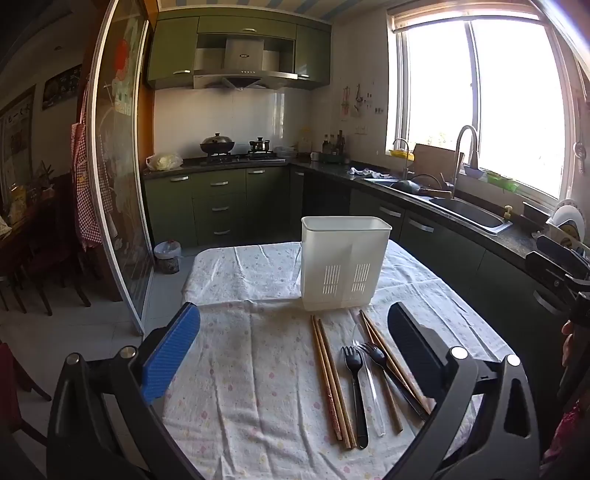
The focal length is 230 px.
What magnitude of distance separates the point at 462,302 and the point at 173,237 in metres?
2.094

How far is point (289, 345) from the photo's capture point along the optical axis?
33.4 cm

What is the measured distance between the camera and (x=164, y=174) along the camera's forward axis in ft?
5.262

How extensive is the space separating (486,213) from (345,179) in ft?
2.778

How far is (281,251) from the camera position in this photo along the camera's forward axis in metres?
0.620

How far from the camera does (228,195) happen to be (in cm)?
193.2

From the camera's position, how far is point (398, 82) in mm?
1371

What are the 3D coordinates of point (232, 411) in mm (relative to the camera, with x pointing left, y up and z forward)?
(77, -212, 223)

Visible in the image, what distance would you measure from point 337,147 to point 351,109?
0.429 meters

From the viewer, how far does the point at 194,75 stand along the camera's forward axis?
1.425m

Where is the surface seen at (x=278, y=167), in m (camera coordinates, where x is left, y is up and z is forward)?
(0.126, 0.713, 2.007)

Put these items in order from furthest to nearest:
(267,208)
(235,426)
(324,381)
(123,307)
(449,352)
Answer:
(267,208) > (123,307) > (324,381) > (235,426) > (449,352)

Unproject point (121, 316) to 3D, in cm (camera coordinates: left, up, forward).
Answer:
(117.7, -49.6, 117.5)

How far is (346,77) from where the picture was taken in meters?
1.756

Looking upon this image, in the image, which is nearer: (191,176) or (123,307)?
(123,307)

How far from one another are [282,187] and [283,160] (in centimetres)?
25.5

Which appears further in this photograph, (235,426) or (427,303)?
(427,303)

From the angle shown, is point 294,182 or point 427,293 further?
point 294,182

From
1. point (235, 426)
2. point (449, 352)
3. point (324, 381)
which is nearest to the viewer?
point (449, 352)

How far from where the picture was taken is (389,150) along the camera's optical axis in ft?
5.298

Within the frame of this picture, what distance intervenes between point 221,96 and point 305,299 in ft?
7.818

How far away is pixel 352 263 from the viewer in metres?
0.374

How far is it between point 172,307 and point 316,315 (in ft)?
4.397
